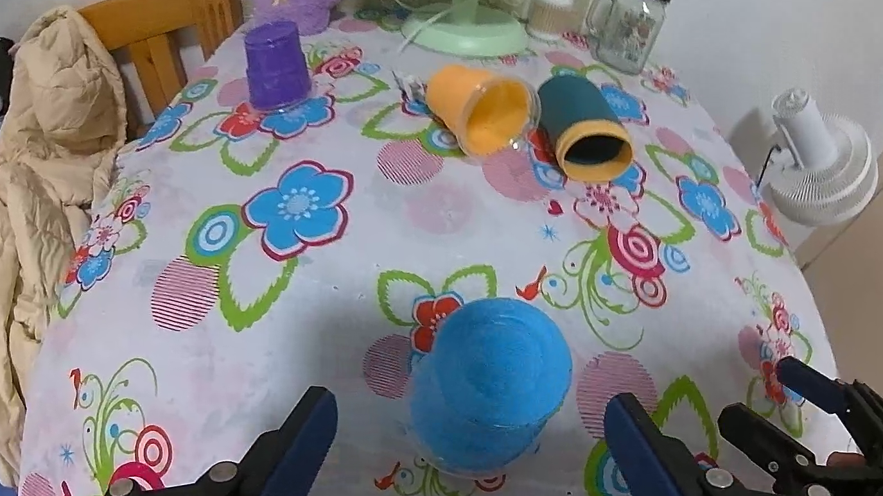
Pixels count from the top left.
I'd like the distance from the camera to the blue cup at <492, 384>. Measure in metres.
0.136 m
So how far is the teal cup at <582, 127> from the purple cup at <275, 64>? Measure in metres.
0.275 m
Estimate the true distance between the small container at <550, 15> and the blue cup at <492, 384>. Measure in metres.
0.541 m
Pick the nearer of the flowered tablecloth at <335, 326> and the teal cup at <582, 127>.
the flowered tablecloth
To pick up the blue cup at <492, 384>, how wide is it across? Measure in metres.
0.050 m
